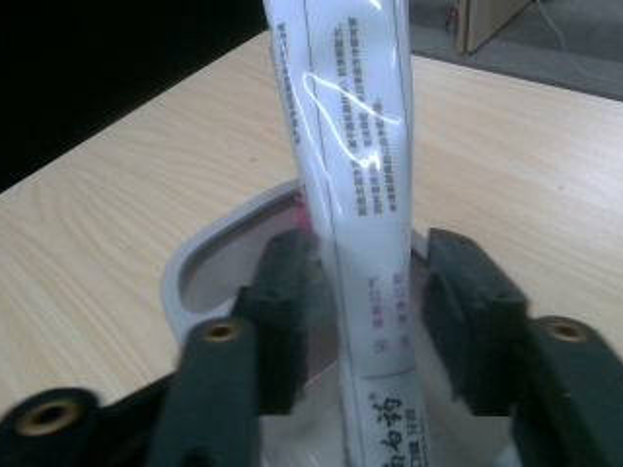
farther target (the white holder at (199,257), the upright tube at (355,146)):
the white holder
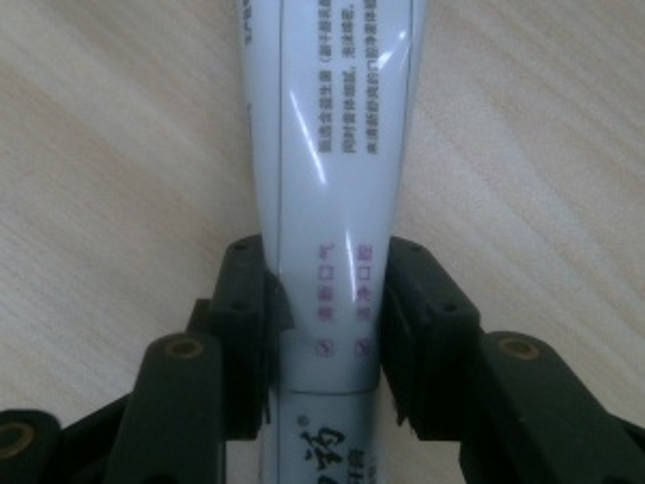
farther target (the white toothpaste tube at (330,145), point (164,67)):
point (164,67)
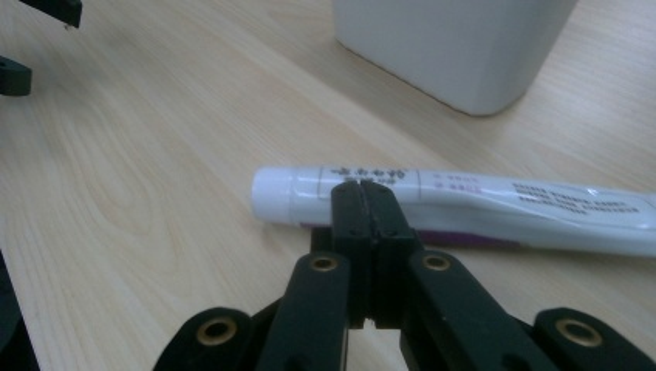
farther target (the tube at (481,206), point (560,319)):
the tube at (481,206)
